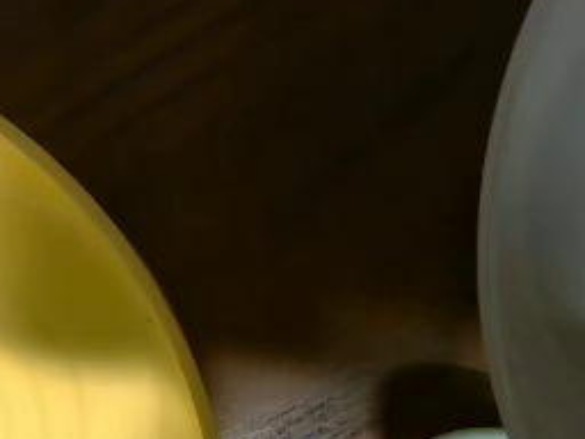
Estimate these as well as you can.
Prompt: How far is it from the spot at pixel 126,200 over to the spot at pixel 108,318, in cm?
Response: 2.0 centimetres

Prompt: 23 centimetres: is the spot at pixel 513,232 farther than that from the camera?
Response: no

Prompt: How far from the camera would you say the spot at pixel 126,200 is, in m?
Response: 0.122 metres

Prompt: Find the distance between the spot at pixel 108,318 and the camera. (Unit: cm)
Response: 11.5 centimetres

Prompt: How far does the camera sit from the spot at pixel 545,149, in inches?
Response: 4.8 inches

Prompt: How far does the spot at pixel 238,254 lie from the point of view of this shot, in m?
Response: 0.124 metres

